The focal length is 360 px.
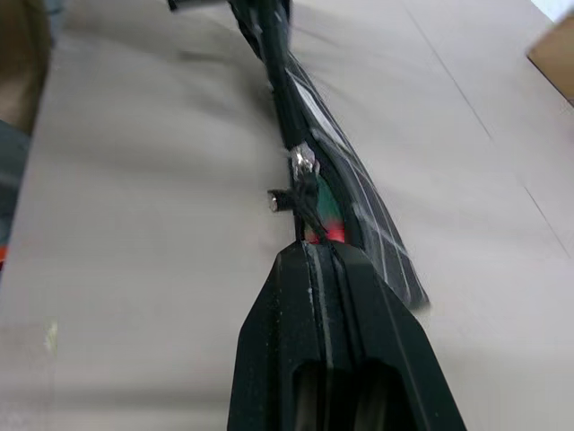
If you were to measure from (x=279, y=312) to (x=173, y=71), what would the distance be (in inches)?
10.29

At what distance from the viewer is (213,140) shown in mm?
249

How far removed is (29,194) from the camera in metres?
0.192

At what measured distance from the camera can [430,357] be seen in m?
0.060

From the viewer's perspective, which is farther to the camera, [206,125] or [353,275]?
[206,125]

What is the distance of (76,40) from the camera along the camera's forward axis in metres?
0.268

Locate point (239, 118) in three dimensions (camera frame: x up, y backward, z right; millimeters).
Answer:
(72, -267, -32)

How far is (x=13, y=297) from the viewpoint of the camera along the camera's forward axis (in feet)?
0.525

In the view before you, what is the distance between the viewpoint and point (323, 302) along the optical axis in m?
0.065

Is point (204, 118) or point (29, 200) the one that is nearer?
point (29, 200)

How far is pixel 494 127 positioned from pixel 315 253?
1.332 ft

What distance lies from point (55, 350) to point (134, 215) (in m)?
0.077

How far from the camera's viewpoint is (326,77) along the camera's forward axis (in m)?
0.336

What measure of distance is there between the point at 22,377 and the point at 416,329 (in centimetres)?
16.0

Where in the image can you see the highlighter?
(329,211)

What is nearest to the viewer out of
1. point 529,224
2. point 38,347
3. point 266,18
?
point 38,347

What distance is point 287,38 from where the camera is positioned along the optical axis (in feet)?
0.698

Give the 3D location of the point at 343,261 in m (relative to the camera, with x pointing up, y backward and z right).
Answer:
(-0.010, -0.073, 0.013)
